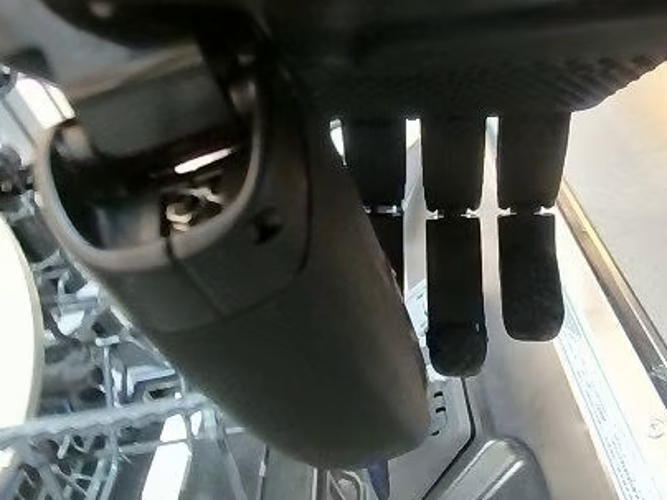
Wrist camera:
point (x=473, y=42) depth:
5 cm
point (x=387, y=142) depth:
13 cm
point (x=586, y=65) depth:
6 cm
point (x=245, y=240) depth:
5 cm
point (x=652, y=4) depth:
5 cm
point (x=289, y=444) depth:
8 cm
